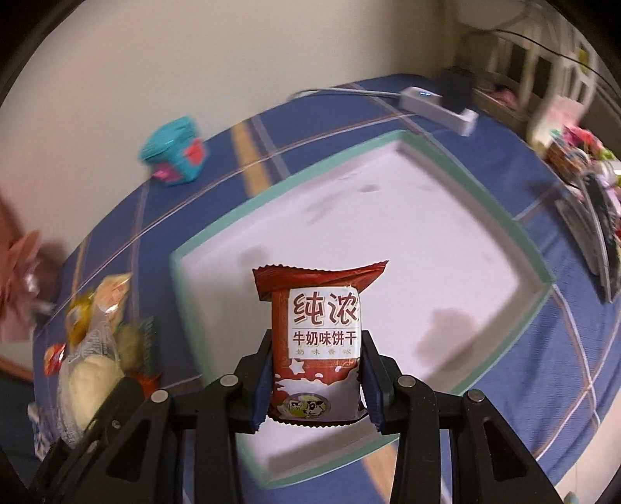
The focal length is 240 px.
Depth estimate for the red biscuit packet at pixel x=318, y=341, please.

9.5 centimeters

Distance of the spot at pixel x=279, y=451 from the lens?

15.0 centimeters

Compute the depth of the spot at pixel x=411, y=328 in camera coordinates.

17.2 centimeters

